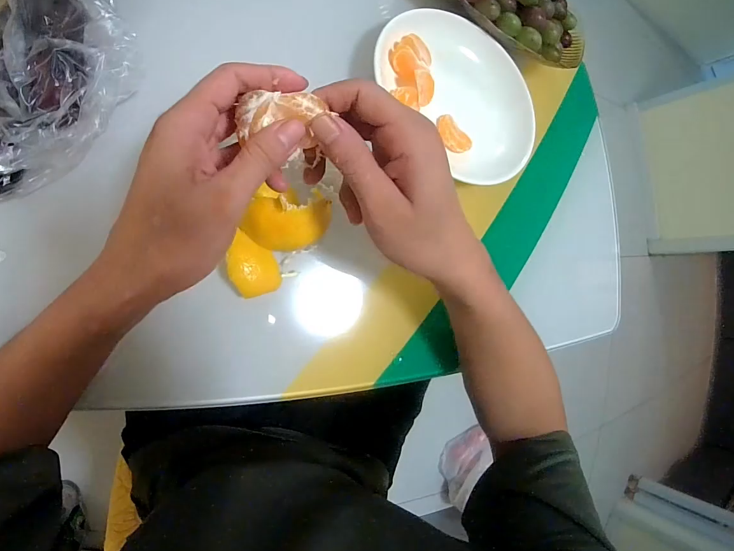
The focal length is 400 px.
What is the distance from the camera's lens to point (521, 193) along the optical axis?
0.388 m

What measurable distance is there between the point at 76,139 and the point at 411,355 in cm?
31.4

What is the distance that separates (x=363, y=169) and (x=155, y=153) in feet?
0.353

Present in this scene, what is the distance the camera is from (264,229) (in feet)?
0.850

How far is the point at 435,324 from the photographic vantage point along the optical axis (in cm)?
34.7

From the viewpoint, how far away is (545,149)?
40.5 centimetres

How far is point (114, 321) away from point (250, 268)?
116 millimetres

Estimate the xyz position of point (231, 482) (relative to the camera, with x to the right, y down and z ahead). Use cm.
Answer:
(-12.3, 20.4, 33.0)

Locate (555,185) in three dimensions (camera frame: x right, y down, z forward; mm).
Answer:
(220, -100, 407)

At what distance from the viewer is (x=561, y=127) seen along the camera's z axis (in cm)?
41.7

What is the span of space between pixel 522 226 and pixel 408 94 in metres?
0.180

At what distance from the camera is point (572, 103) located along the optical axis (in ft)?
1.409

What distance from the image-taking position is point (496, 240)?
37.6 cm

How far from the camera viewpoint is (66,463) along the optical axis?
0.764m

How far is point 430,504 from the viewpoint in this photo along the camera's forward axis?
1206mm

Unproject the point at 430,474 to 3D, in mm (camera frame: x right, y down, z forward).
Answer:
(239, 656, 1194)
